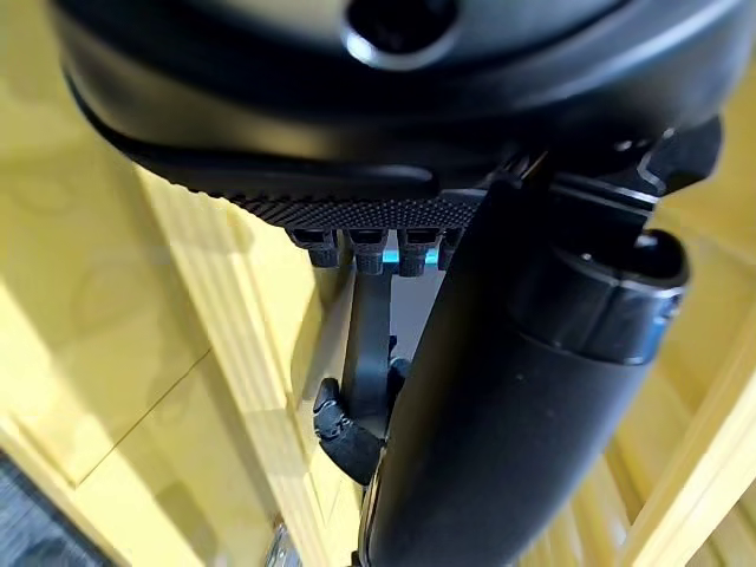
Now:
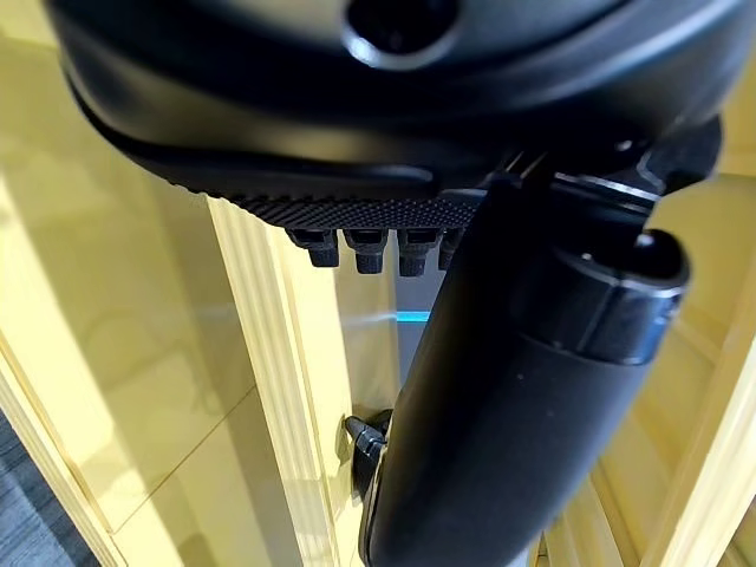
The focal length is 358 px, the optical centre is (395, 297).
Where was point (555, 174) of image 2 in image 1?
on the gripper
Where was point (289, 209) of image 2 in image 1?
on the gripper
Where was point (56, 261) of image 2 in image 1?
out of view
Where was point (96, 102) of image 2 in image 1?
on the gripper
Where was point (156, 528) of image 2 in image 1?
[128, 479]
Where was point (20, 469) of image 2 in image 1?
out of view
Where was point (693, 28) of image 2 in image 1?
on the gripper
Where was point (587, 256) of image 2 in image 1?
on the gripper
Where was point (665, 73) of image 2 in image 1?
on the gripper
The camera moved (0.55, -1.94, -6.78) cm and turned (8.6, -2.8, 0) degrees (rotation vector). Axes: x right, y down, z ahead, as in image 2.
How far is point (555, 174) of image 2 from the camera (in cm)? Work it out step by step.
Same point in image 1: it moves with the camera, so can't triangulate
Depth by eye ≈ 5.6 cm
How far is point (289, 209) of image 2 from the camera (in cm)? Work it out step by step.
Same point in image 1: it moves with the camera, so can't triangulate
Depth by eye ≈ 8.1 cm
